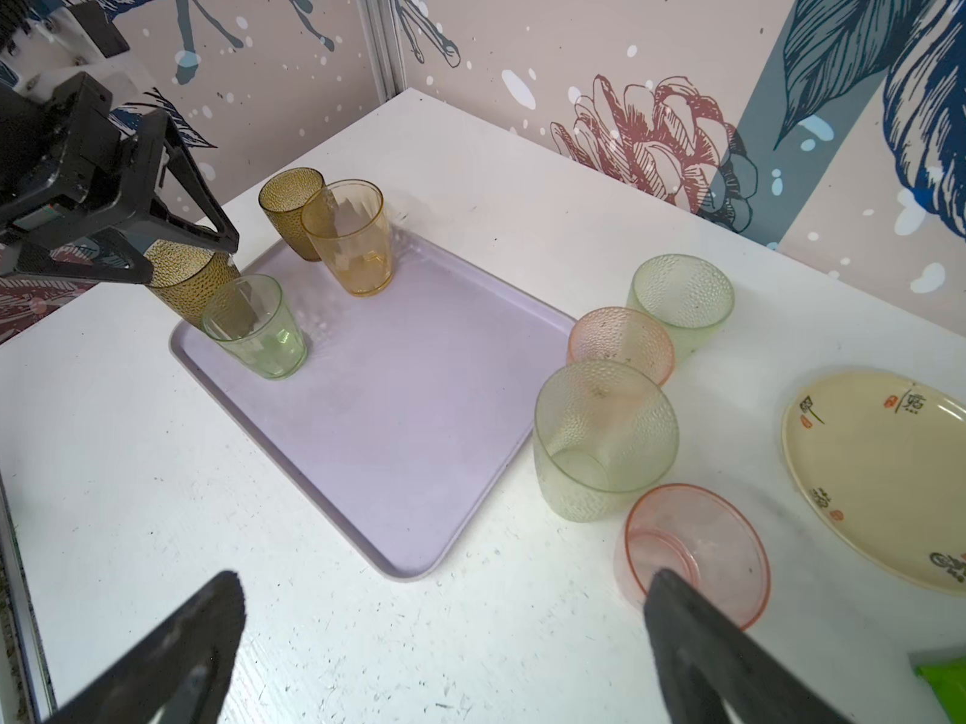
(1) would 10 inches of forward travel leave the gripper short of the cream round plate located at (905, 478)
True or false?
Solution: false
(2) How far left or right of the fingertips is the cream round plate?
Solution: 13.4 inches right
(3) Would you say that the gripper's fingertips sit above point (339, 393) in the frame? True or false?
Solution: false
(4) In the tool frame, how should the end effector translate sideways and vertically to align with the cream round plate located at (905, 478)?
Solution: 13.4 inches right and 4.8 inches down
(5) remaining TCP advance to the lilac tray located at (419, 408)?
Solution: approximately 10.1 inches
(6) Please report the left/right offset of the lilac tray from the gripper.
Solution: 0.8 inches left
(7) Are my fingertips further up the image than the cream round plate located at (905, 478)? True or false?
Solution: false
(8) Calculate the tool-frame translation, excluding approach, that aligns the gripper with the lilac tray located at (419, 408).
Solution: 0.8 inches left and 4.9 inches down
